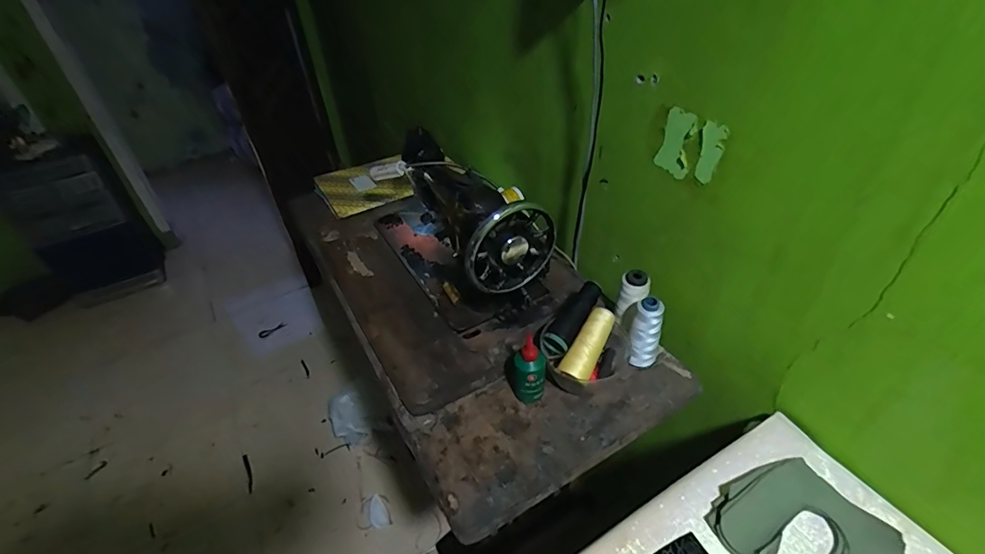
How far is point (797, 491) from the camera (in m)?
0.489
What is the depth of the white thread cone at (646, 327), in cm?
67.0
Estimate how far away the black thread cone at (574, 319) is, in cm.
68.4
